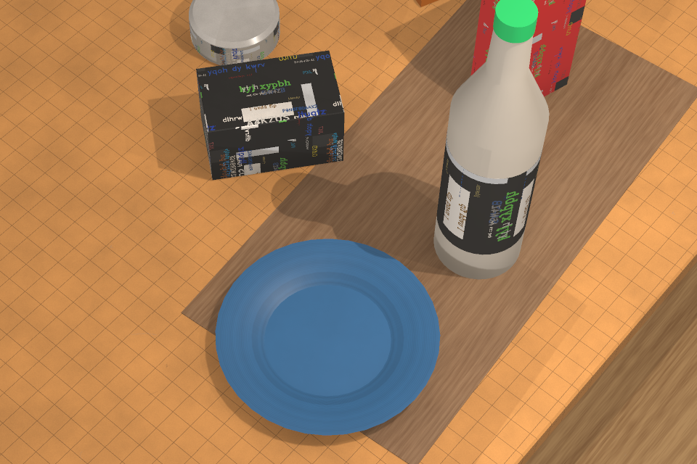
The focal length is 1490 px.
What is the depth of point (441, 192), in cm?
122.4
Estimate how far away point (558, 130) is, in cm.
136.6
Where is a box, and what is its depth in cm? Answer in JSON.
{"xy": [271, 114], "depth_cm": 127.8}
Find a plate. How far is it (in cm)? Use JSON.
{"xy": [327, 336], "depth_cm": 123.8}
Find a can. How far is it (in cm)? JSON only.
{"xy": [234, 29], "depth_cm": 137.9}
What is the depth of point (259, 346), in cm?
123.0
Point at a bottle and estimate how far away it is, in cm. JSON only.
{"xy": [492, 152], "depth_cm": 112.3}
